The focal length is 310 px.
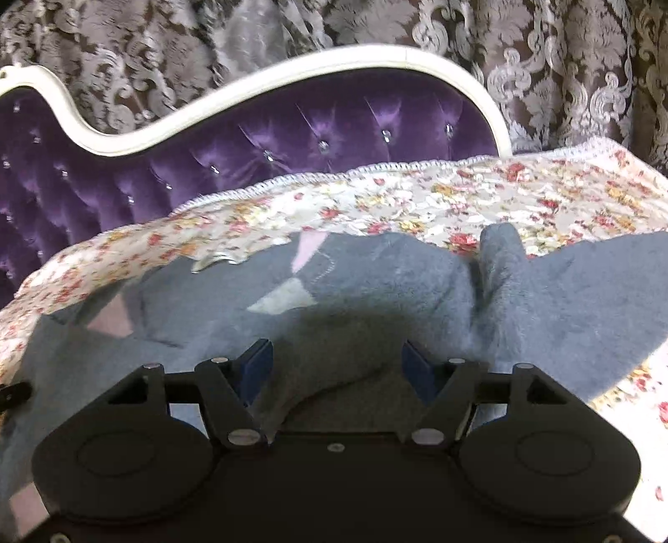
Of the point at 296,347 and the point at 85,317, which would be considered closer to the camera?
the point at 296,347

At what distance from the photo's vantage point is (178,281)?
265 mm

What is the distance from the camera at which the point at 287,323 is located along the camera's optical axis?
20.1 centimetres

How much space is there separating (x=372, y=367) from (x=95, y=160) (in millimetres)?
630

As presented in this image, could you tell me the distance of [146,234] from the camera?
38.2 cm

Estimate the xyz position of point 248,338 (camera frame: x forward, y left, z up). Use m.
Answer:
(0.196, 0.058, -0.041)

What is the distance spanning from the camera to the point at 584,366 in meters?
0.13

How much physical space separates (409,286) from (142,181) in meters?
0.51

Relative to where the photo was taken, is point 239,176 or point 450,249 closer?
point 450,249

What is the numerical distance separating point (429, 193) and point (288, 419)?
0.931ft

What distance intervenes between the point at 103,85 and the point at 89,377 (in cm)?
53.8

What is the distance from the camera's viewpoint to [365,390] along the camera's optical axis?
15.4 cm

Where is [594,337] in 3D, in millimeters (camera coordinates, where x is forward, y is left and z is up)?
(139, -156, -38)

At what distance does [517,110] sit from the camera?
43.1cm

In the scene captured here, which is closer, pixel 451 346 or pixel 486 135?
pixel 451 346

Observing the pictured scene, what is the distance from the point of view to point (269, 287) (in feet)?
0.78

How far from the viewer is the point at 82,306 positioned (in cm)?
25.0

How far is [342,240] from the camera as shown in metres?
0.27

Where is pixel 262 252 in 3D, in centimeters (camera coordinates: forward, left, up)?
(28.5, 7.0, 2.1)

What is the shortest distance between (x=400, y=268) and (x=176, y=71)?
1.659 feet

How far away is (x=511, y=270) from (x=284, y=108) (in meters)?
0.40

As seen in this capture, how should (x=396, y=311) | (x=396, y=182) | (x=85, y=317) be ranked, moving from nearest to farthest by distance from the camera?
1. (x=396, y=311)
2. (x=85, y=317)
3. (x=396, y=182)

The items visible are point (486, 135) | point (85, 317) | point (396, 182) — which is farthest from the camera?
point (486, 135)
